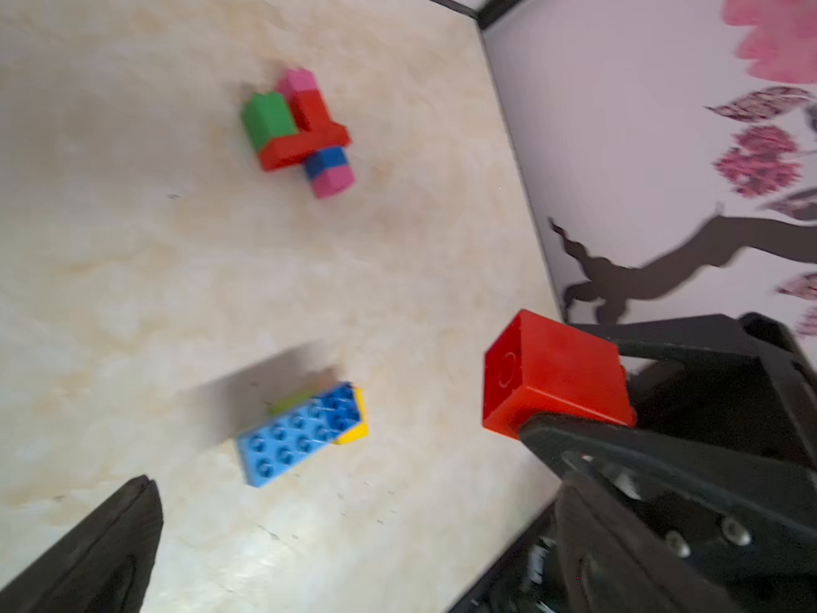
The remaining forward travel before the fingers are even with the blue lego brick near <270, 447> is 13.8 cm.
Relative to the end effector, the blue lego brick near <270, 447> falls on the left.
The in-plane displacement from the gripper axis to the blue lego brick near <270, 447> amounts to 5.5 cm to the left and 14.3 cm down.
